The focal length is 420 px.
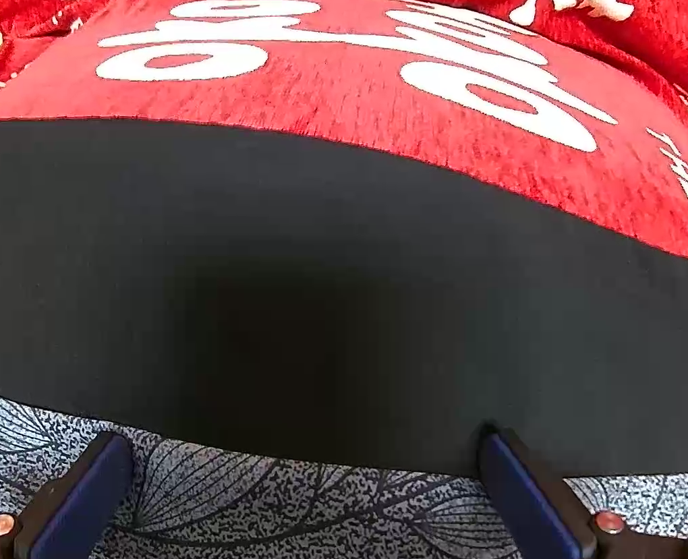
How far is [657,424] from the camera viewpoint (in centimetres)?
11.6

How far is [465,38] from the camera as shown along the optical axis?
0.922 ft

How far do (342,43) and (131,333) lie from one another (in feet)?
0.731

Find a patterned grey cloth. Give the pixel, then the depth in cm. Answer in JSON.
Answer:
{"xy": [314, 538], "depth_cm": 9.5}

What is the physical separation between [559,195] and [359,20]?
215mm

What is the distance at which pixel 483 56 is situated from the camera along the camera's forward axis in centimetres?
25.7

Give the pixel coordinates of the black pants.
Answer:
(246, 275)

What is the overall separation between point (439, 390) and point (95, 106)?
21.7cm

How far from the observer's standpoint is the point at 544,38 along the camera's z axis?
34.9 centimetres

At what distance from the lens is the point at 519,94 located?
0.224 meters

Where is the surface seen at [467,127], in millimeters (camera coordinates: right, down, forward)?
(61, -75, 190)

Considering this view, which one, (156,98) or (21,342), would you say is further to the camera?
(156,98)

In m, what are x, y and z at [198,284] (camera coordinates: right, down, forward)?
(-0.043, 0.001, 0.120)

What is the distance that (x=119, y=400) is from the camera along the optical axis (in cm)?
10.3

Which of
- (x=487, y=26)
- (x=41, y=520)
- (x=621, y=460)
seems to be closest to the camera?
(x=41, y=520)

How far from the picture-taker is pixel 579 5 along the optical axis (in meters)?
0.313

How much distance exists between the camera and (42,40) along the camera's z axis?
34.9 centimetres

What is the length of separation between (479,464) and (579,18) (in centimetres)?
45.7
